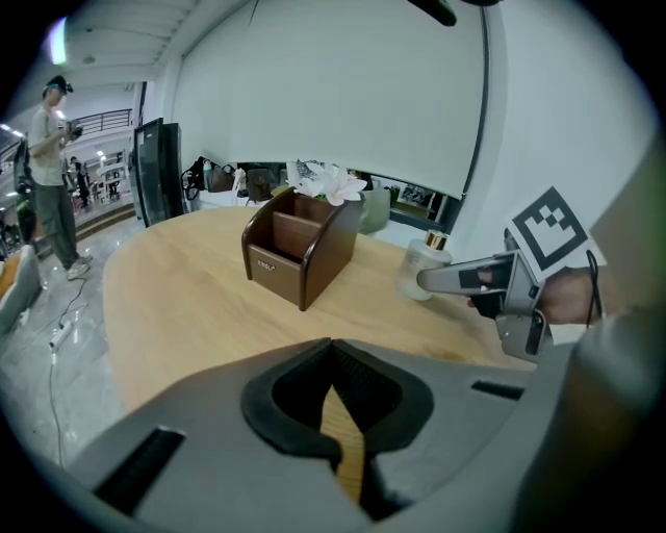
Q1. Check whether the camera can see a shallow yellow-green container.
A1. no

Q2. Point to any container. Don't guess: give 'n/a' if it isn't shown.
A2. (414,286)

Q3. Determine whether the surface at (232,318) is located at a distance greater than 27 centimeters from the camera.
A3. no

